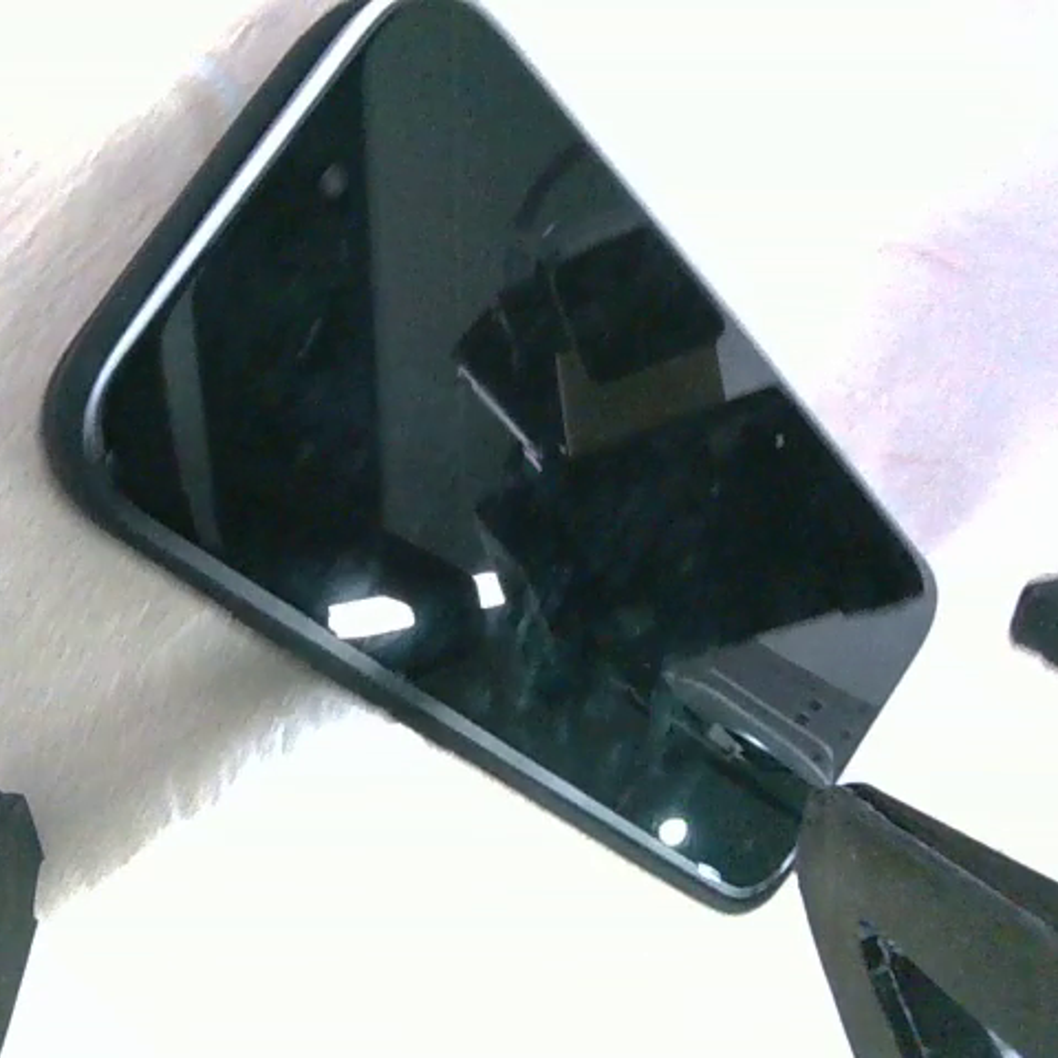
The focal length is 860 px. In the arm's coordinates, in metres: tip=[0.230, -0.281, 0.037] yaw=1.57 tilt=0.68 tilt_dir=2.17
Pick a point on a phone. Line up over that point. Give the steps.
Phone: pixel (408, 391)
Where the gripper would land: (309, 767)
Offset right in the picture ≈ 0.008 m
Offset up in the picture ≈ 0.050 m
Picture right, in the arm's axes = (cos(yaw), sin(yaw)) = (cos(1.57), sin(1.57)) = (0.001, 1.000)
Picture up, in the arm's axes = (-sin(yaw), cos(yaw)) = (-1.000, 0.001)
Move = offset right × picture right + offset up × picture up = 0.008 × (0.001, 1.000) + 0.050 × (-1.000, 0.001) = (-0.050, 0.008) m
New position = tip + move = (0.230, -0.281) + (-0.050, 0.008) = (0.180, -0.273) m
Distance to move = √((-0.050)² + 0.008²) = 0.051 m
Lined up before moving (within 0.02 m)? 0.051 ≥ 0.02, so no
